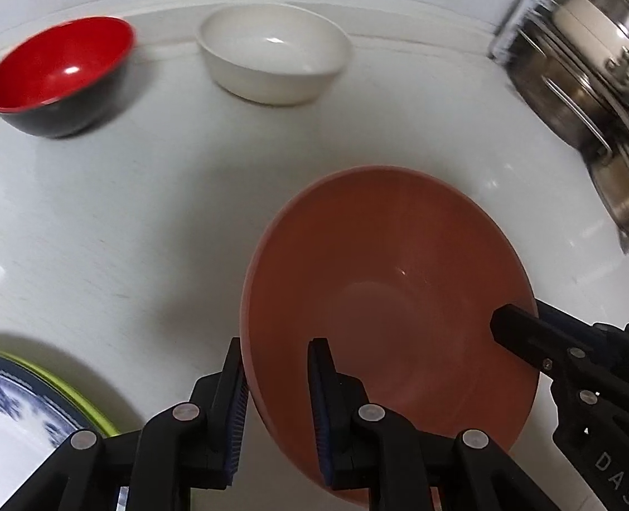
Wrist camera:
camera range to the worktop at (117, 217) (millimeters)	191
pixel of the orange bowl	(387, 295)
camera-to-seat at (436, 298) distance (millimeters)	Not in this picture.
